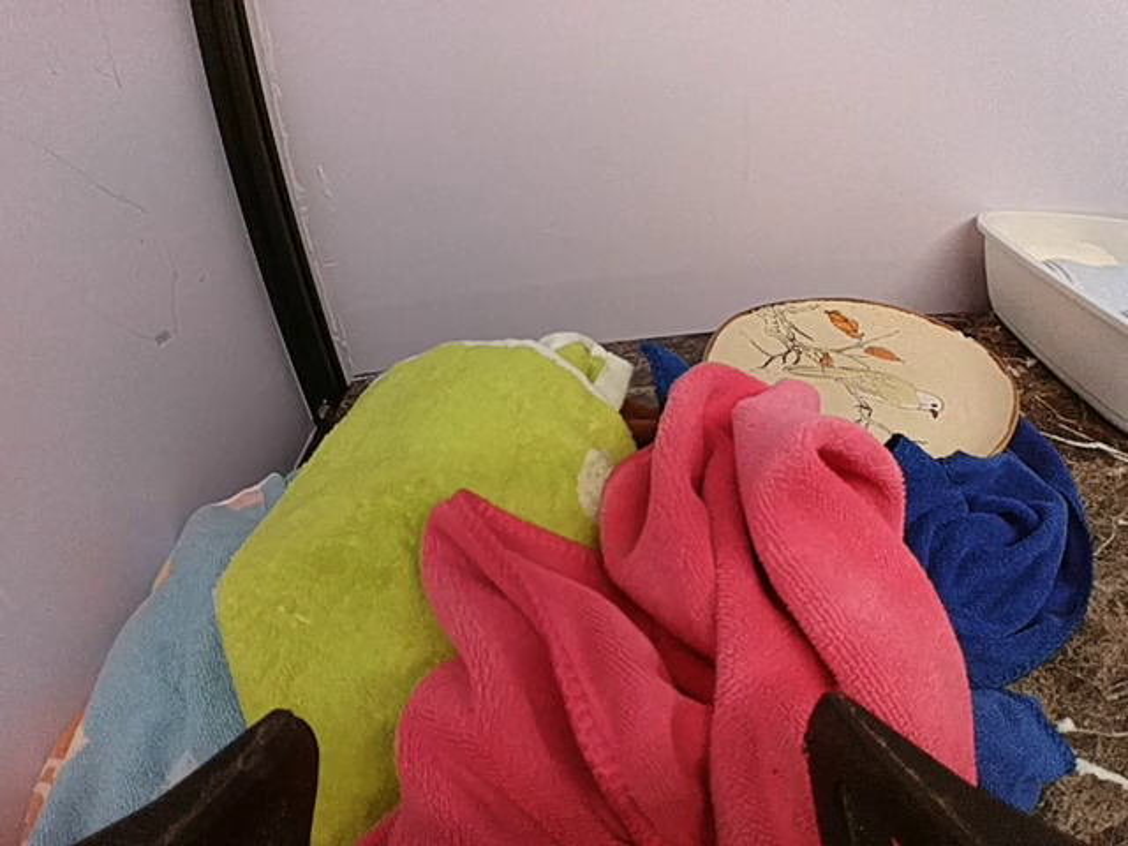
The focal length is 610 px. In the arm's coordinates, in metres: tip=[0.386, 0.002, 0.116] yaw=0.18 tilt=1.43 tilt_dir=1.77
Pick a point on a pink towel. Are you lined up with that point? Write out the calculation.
Pink towel: at (628, 695)
Spot straight below the gripper: (576, 799)
Error right in the image ≈ 0.012 m
Error up in the image ≈ 0.019 m
Image right, in the arm's axes = (cos(yaw), sin(yaw)) = (cos(0.18), sin(0.18)) = (0.984, 0.179)
Image up, in the arm's axes = (-sin(yaw), cos(yaw)) = (-0.179, 0.984)
Move = error right * image right + error up * image up = 0.012 * (0.984, 0.179) + 0.019 * (-0.179, 0.984) = (0.008, 0.021) m
Target = tip + move = (0.386, 0.002) + (0.008, 0.021) = (0.394, 0.023) m
Distance to move = sqrt(0.008^2 + 0.021^2) = 0.022 m
Lined up (within 0.02 m)? 0.022 >= 0.02, so no
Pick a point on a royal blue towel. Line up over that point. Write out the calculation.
Royal blue towel: at (996, 529)
Spot straight below the gripper: (576, 799)
Error right in the image ≈ 0.184 m
Error up in the image ≈ 0.106 m
Image right, in the arm's axes = (cos(yaw), sin(yaw)) = (cos(0.18), sin(0.18)) = (0.984, 0.179)
Image up, in the arm's axes = (-sin(yaw), cos(yaw)) = (-0.179, 0.984)
Move = error right * image right + error up * image up = 0.184 * (0.984, 0.179) + 0.106 * (-0.179, 0.984) = (0.162, 0.137) m
Target = tip + move = (0.386, 0.002) + (0.162, 0.137) = (0.548, 0.139) m
Distance to move = sqrt(0.162^2 + 0.137^2) = 0.212 m
Lined up to begin with (within 0.02 m)? 0.212 >= 0.02, so no
